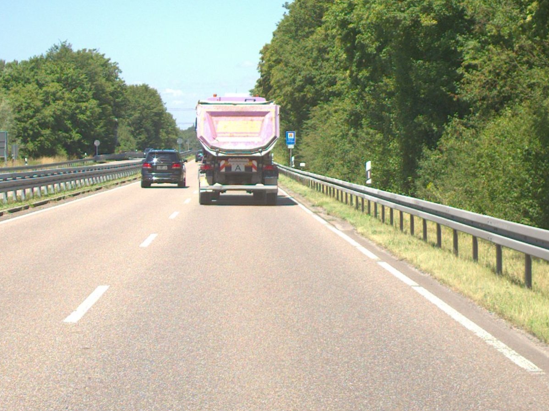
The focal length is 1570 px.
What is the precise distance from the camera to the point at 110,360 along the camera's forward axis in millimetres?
11833

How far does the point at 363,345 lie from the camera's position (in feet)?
42.5

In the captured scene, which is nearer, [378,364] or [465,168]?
[378,364]

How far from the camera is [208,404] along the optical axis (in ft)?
32.2

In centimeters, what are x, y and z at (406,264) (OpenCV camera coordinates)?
(185, 83, 2218)

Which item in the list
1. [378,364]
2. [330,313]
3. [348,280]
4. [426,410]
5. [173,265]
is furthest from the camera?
[173,265]

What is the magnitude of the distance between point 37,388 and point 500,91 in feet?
117

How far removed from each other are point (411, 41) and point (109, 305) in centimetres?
3380

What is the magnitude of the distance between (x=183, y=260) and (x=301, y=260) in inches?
67.6

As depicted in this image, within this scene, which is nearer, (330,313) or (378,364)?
(378,364)

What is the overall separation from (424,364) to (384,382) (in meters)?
1.06

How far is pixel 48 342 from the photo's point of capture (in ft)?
42.9

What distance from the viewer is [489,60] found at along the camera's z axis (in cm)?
4570

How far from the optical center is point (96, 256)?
23.6 m

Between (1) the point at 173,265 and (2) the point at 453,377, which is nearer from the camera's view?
(2) the point at 453,377

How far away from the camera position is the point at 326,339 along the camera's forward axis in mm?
13389

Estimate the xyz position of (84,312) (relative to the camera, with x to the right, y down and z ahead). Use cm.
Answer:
(-187, 104, 1543)

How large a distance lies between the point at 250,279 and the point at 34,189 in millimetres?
31032

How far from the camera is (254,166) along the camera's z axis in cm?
4765

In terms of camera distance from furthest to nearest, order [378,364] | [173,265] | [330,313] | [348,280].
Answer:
[173,265] → [348,280] → [330,313] → [378,364]

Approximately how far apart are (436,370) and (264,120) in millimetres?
35540

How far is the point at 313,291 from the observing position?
17.9m

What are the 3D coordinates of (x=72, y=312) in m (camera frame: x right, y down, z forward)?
(-1.98, 1.04, 15.44)
